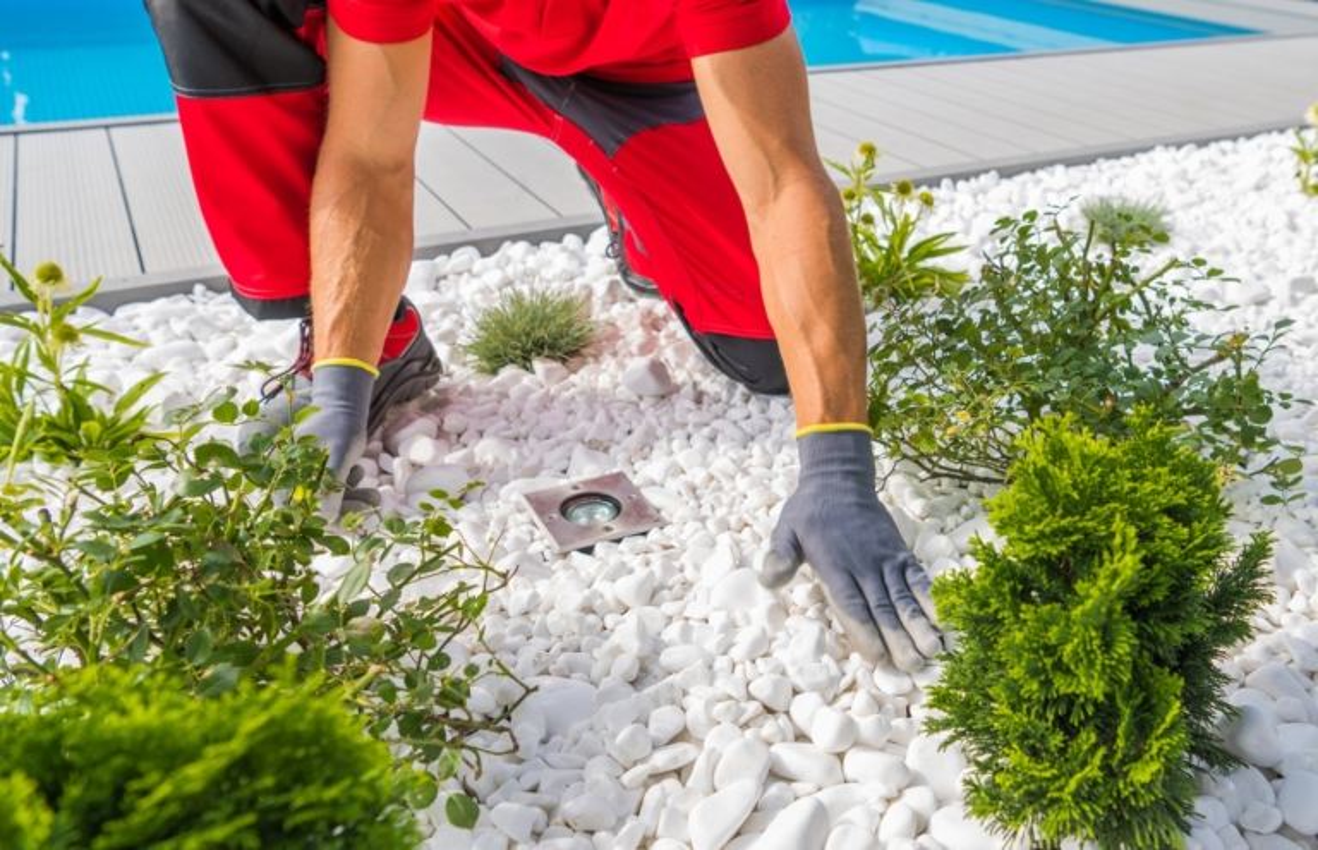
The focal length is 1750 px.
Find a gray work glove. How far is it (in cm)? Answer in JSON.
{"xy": [853, 552], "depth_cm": 161.6}
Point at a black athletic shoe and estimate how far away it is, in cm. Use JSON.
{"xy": [383, 394], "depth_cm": 196.5}
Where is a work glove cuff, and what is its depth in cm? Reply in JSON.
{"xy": [836, 455], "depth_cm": 166.3}
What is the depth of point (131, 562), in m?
1.313
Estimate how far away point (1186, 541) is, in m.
1.306
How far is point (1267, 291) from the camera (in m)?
2.256
